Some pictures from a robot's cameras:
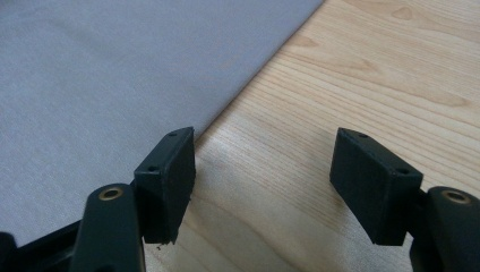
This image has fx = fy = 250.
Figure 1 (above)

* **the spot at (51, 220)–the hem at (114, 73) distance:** 0.074 m
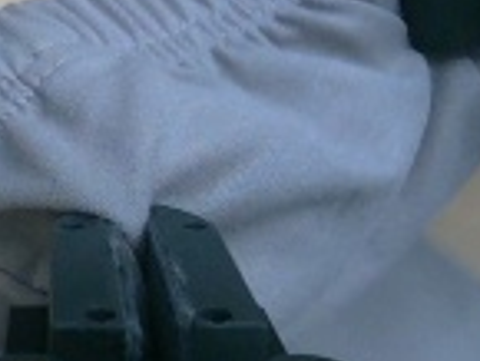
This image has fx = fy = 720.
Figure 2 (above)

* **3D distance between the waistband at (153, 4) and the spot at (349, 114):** 0.044 m
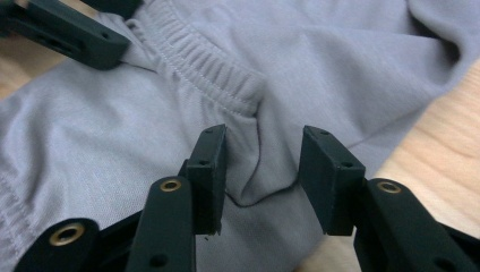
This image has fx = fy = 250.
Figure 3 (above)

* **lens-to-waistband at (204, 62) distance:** 0.121 m
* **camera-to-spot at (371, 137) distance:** 0.103 m
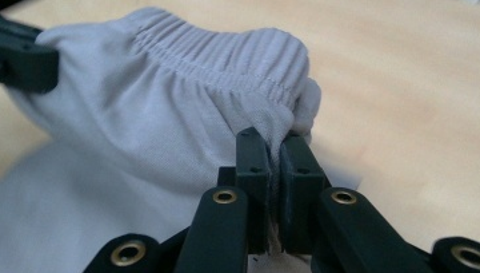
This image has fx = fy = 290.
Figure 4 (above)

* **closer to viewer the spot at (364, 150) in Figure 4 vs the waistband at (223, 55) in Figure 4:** the waistband at (223, 55) in Figure 4
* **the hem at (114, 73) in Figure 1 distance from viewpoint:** 0.127 m
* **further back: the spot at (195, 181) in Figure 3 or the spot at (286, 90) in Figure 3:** the spot at (286, 90) in Figure 3
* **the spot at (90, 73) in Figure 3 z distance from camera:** 0.127 m
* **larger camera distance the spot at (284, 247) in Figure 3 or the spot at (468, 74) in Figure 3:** the spot at (468, 74) in Figure 3
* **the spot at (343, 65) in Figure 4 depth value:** 0.264 m
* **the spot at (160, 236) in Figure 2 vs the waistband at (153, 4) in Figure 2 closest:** the spot at (160, 236) in Figure 2
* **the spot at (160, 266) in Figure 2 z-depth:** 0.090 m
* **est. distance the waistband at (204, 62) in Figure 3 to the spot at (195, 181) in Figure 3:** 0.071 m
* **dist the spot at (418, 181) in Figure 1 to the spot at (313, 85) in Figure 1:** 0.081 m
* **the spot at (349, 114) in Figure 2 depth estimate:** 0.152 m
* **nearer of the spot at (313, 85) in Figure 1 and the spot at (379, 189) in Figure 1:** the spot at (379, 189) in Figure 1
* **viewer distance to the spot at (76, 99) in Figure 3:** 0.118 m
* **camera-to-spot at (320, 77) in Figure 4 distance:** 0.257 m
